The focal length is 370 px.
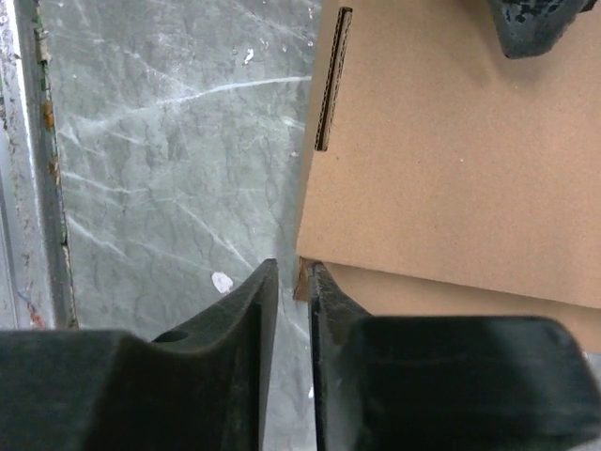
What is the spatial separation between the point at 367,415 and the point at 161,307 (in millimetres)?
168

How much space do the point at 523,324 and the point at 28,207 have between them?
203mm

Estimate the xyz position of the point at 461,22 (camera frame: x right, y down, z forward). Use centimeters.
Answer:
(5.2, -6.8, 12.4)

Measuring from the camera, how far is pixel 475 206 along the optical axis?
135 millimetres

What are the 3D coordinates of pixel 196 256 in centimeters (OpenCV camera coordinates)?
(-5.2, 1.6, 17.3)

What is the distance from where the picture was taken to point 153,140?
0.17 m

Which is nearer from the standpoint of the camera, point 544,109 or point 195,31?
point 544,109

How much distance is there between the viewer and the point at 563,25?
99 millimetres

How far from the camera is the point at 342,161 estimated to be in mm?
132

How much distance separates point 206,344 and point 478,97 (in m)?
0.12

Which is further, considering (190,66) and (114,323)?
(114,323)

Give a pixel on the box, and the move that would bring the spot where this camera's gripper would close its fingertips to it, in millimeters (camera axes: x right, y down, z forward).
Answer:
(451, 170), offset (55, -36, -17)

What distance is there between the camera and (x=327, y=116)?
0.427 feet

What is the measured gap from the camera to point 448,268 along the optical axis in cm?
13.9

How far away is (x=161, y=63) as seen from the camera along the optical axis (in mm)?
159

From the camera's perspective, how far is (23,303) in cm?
17.8

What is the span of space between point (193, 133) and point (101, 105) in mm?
43

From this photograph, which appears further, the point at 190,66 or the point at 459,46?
the point at 190,66
